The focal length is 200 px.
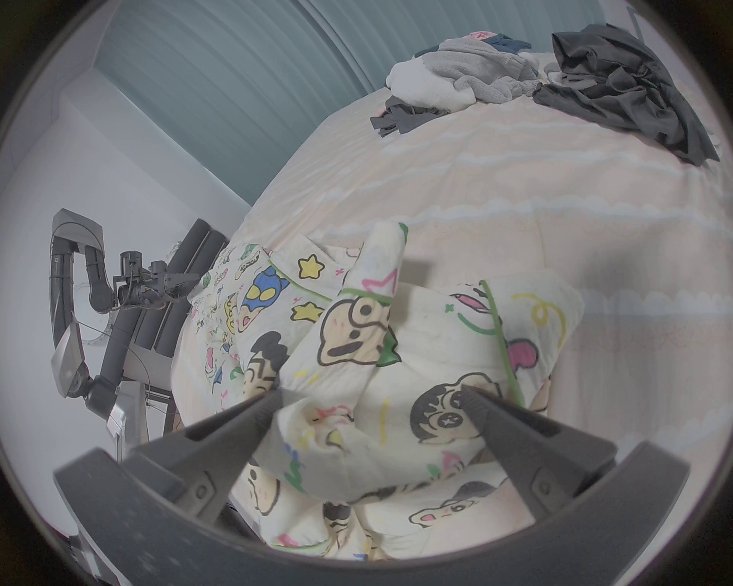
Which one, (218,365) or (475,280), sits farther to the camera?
(218,365)

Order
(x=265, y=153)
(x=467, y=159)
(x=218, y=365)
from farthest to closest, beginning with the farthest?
(x=265, y=153) > (x=218, y=365) > (x=467, y=159)

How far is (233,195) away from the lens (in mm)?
1657

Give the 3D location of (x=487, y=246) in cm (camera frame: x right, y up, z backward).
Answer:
(8.1, 3.1, -11.8)

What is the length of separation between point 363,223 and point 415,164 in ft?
0.329

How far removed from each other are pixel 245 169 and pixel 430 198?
2.046 m

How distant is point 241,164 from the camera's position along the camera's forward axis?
141.7 cm

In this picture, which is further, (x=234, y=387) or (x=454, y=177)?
(x=454, y=177)

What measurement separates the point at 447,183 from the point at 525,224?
8.4cm

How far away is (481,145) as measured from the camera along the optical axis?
166 mm

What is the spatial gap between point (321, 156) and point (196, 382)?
0.554 meters

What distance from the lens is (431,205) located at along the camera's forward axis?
160 mm

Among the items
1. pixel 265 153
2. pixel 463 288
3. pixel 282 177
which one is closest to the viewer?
pixel 463 288

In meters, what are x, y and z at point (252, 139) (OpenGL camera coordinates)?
(-0.937, 1.260, -1.229)

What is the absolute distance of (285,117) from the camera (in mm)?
1096

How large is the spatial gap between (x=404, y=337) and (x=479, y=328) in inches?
1.57

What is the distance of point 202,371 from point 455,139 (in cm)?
47.7

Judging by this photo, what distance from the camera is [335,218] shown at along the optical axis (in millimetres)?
228

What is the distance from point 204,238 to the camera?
1.487 meters

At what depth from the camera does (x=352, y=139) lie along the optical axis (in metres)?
0.389

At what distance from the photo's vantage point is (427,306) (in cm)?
10.4

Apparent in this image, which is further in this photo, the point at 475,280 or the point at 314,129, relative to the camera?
the point at 314,129

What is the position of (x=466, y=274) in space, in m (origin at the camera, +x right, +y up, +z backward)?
(0.064, 0.011, -0.116)
